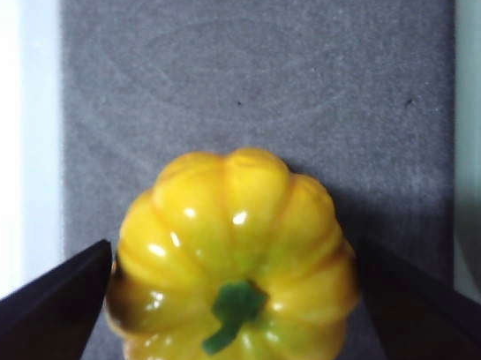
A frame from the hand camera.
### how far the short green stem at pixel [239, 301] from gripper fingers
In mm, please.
25 mm

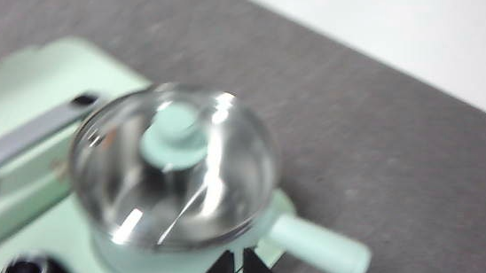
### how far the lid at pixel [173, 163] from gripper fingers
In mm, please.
165 mm

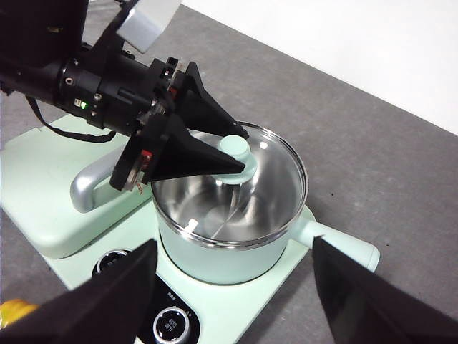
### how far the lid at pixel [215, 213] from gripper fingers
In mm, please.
236 mm

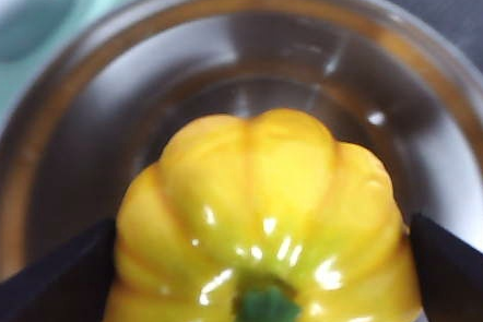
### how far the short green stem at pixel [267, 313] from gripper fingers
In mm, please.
35 mm

